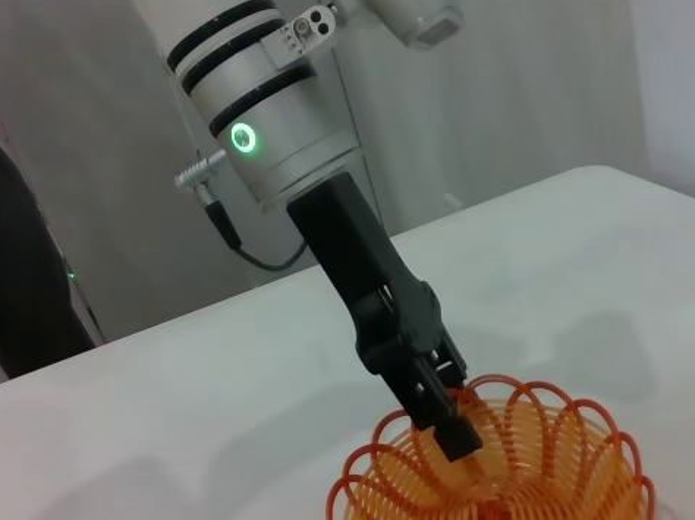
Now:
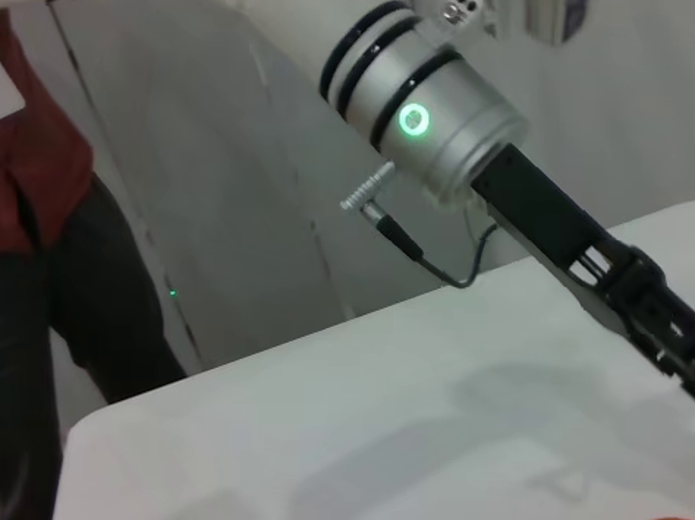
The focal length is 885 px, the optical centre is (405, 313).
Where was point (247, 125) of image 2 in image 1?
[142, 98]
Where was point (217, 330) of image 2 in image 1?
[120, 311]
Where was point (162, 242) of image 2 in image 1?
[57, 222]
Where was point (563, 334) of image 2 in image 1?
[458, 298]
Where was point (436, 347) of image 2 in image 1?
[333, 315]
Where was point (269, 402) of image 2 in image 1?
[162, 376]
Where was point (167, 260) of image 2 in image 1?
[64, 240]
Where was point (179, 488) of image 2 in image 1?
[68, 466]
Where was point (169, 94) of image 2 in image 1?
[58, 67]
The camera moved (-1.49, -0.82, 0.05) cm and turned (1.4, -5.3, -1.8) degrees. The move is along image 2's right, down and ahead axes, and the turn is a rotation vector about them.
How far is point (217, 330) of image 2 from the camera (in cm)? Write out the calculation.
Match in image 1: (120, 311)
Lens distortion: small
Corrected for the turn = (120, 311) rotated by (-1.4, 5.3, 1.8) degrees = (208, 325)
Disparity in x = 208 - 217 = -9 px, too small to triangulate
Depth ≈ 184.7 cm
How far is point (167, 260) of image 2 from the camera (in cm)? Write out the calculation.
Match in image 1: (64, 240)
Lens distortion: small
Corrected for the turn = (64, 240) rotated by (-1.4, 5.3, 1.8) degrees = (158, 255)
Disparity in x = 158 - 167 = -9 px, too small to triangulate
Depth ≈ 176.3 cm
